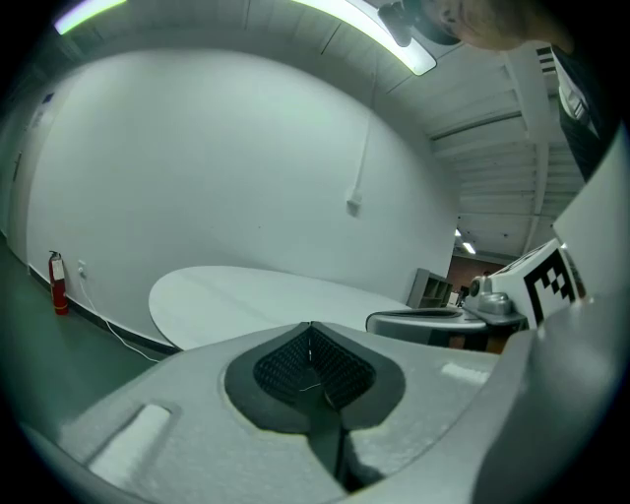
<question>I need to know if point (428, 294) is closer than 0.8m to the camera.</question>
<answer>No</answer>
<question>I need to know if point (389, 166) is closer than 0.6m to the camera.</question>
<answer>No</answer>
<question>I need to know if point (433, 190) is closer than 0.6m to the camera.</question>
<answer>No</answer>
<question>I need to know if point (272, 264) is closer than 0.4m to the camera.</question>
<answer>No</answer>
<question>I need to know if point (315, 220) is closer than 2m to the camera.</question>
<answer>Yes</answer>
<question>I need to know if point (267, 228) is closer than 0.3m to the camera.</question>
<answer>No</answer>
